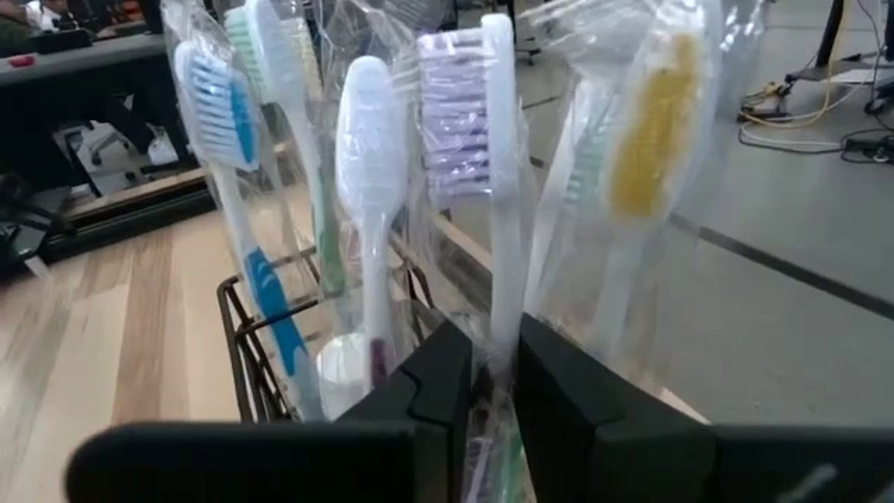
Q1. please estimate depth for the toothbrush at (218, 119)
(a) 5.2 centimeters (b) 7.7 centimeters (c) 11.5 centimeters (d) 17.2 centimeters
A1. (c)

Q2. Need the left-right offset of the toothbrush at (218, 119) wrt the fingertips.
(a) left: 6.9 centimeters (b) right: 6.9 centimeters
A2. (a)

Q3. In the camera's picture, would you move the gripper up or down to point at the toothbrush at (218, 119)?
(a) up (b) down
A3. (a)

